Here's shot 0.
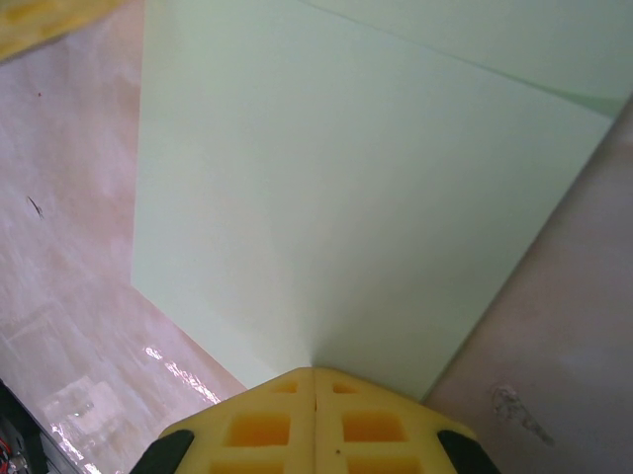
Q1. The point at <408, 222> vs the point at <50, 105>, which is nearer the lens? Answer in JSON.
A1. {"answer": "point at <408, 222>"}

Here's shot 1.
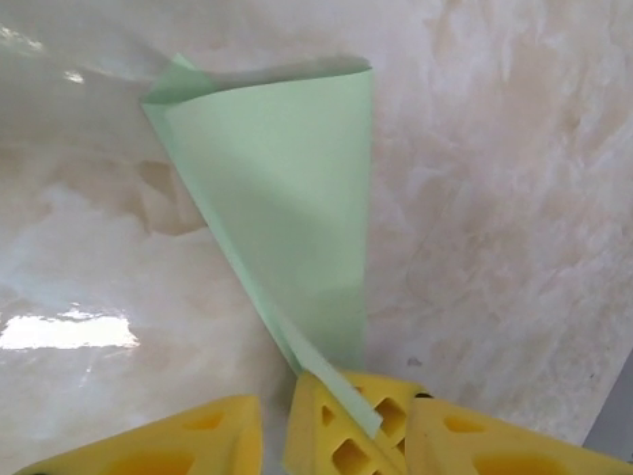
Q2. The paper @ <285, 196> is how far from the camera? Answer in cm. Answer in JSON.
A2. {"answer_cm": 17.4}

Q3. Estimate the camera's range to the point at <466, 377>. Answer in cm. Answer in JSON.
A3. {"answer_cm": 32.1}

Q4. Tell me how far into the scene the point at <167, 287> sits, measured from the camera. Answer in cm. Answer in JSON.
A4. {"answer_cm": 15.9}

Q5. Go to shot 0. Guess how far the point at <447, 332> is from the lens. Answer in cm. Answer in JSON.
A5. {"answer_cm": 7.1}

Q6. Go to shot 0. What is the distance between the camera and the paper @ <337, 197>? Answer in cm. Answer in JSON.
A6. {"answer_cm": 7.6}

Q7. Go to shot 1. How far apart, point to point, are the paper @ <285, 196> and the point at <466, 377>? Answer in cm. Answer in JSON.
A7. {"answer_cm": 20.4}

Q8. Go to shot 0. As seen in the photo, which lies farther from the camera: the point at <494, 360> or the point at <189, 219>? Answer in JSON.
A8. {"answer": "point at <189, 219>"}

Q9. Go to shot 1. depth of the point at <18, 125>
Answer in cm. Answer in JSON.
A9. {"answer_cm": 11.7}

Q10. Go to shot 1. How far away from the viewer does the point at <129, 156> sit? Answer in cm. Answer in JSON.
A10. {"answer_cm": 13.6}

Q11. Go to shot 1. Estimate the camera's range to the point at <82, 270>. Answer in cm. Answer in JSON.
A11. {"answer_cm": 14.0}

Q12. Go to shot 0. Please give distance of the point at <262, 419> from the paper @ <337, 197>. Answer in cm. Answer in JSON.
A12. {"answer_cm": 4.4}

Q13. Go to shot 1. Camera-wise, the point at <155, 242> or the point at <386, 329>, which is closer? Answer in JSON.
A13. {"answer": "point at <155, 242>"}

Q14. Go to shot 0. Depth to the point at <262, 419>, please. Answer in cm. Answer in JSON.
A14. {"answer_cm": 7.0}

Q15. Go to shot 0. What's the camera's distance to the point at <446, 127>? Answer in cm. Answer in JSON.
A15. {"answer_cm": 6.1}

